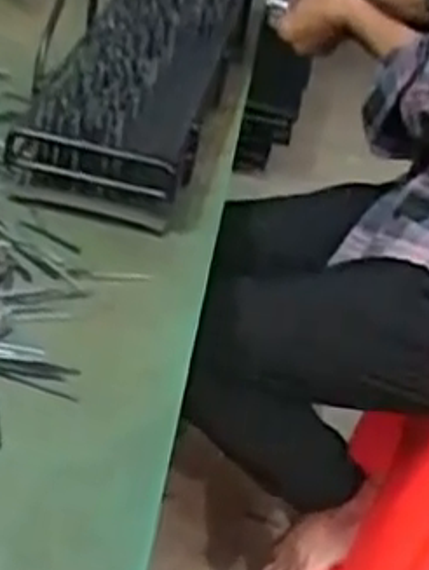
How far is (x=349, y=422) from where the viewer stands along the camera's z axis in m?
1.133

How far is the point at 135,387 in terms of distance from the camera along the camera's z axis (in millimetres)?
727

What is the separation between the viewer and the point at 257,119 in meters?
2.395

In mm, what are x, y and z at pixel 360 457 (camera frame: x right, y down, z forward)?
(172, 204, 1186)

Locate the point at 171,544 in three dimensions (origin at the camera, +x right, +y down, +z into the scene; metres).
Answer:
(-0.060, 0.372, 1.408)

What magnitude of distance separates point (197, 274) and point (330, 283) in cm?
16.5

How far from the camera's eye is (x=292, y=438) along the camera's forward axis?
1.147m

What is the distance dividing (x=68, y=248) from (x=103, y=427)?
23.2 cm

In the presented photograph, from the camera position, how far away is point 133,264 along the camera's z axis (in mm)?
861

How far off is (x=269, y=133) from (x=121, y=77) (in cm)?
148.3

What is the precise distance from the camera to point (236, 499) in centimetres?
148.2

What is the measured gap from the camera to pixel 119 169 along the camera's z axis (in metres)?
0.911

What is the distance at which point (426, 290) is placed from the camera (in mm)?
973

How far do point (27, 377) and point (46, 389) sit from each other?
0.060 feet

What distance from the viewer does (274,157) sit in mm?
2567

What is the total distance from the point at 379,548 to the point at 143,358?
51.0cm

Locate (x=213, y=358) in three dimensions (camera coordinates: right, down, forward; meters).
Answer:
(-0.001, 0.075, 1.025)
